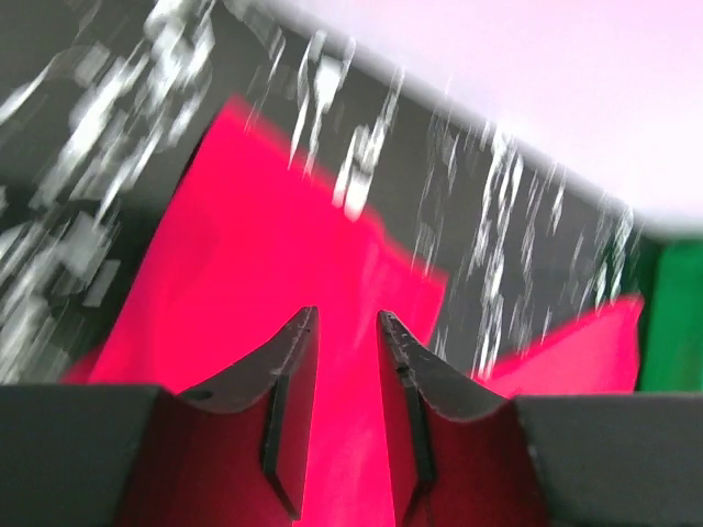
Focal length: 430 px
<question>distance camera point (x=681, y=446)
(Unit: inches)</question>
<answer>about 1.2 in</answer>
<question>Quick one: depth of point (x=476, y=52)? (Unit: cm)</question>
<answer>about 23.2 cm</answer>
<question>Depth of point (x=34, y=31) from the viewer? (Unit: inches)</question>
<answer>about 6.1 in</answer>
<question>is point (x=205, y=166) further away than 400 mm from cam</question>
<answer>nope</answer>
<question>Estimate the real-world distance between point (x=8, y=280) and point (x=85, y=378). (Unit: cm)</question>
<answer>about 4.6 cm</answer>
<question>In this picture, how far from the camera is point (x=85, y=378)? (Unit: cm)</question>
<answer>about 16.8 cm</answer>
